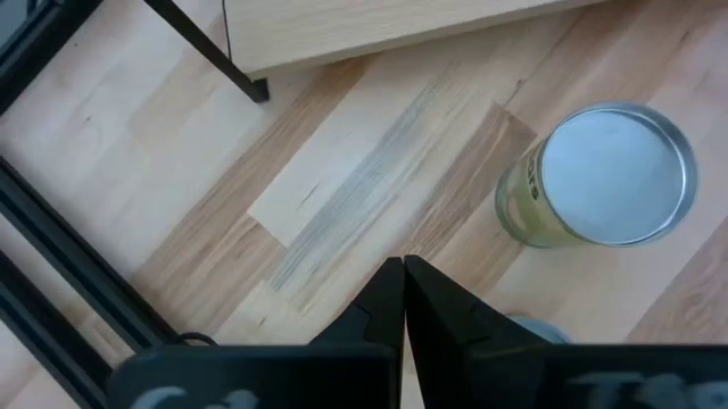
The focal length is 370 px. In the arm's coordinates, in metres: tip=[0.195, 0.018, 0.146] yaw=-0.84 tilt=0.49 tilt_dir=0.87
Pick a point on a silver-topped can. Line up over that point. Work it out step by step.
Silver-topped can: pixel (600, 188)
Spot straight below the gripper: (398, 263)
Gap right in the image ≈ 0.094 m
Gap up in the image ≈ 0.036 m
Image right, in the arm's axes = (cos(yaw), sin(yaw)) = (cos(-0.84), sin(-0.84)) = (0.667, -0.745)
Image up, in the arm's axes = (-sin(yaw), cos(yaw)) = (0.745, 0.667)
Move = gap right × image right + gap up × image up = 0.094 × (0.667, -0.745) + 0.036 × (0.745, 0.667) = (0.090, -0.046) m
Goal = tip + move = (0.195, 0.018) + (0.090, -0.046) = (0.285, -0.028) m
Distance to move = √(0.090² + (-0.046)²) = 0.101 m
Already lined up (within 0.02 m)? 0.101 ≥ 0.02, so no
